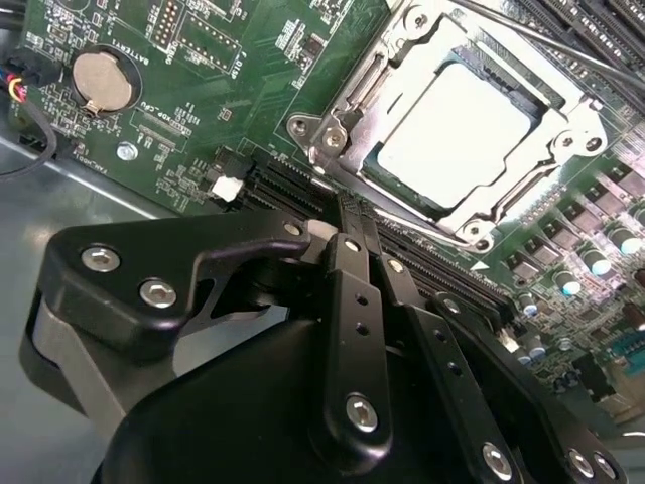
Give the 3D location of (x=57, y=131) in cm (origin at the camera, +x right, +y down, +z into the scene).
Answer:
(-10.3, -4.2, 15.4)

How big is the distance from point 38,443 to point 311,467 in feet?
0.915

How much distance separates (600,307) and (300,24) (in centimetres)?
18.7

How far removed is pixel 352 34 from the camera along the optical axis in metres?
0.130

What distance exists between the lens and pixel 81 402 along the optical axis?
2.66 inches

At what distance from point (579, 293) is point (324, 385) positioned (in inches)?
6.85

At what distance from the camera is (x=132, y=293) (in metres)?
0.066

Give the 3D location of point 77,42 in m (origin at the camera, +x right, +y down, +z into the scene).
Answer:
(-0.084, -0.068, 0.136)

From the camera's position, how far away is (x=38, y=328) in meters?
0.071

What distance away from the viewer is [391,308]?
4.15 inches

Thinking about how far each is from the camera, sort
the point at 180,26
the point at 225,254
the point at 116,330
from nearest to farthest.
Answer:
the point at 116,330
the point at 225,254
the point at 180,26

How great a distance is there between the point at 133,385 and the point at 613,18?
163 mm

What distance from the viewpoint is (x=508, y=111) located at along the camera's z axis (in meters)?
0.134

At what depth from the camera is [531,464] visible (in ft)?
0.267

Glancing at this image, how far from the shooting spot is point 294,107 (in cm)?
14.5

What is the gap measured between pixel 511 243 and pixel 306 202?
0.298 ft

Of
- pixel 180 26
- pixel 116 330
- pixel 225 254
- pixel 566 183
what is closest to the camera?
pixel 116 330

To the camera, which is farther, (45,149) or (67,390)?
(45,149)

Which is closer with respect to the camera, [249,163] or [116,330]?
[116,330]

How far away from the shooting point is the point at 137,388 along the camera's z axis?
6.4 cm

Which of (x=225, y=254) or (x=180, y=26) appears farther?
(x=180, y=26)

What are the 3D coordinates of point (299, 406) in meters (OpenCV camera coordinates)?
(-0.003, 0.028, 0.067)

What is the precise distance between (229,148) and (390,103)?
0.207ft
